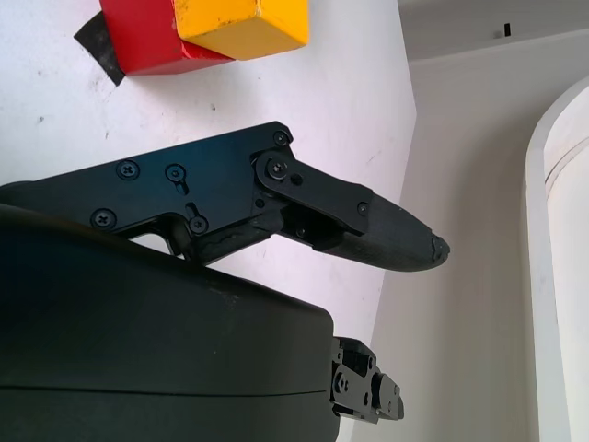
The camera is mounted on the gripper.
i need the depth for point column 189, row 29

The camera is 17.0 centimeters from point column 189, row 29.

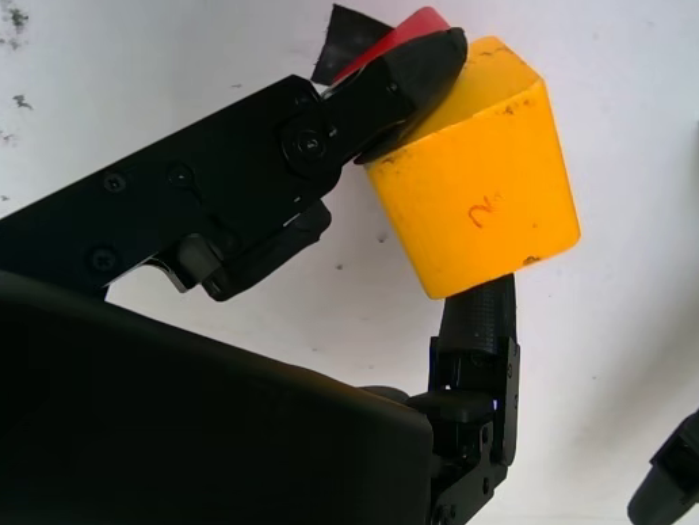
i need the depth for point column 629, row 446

The camera is 36.4 centimeters from point column 629, row 446.

